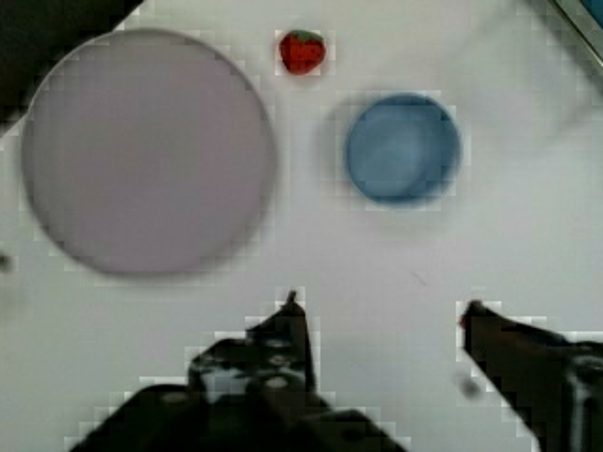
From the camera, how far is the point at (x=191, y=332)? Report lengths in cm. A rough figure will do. About 58 cm from the camera.
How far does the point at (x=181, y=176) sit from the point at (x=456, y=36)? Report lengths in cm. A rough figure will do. Around 32 cm.
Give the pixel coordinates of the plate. (x=149, y=149)
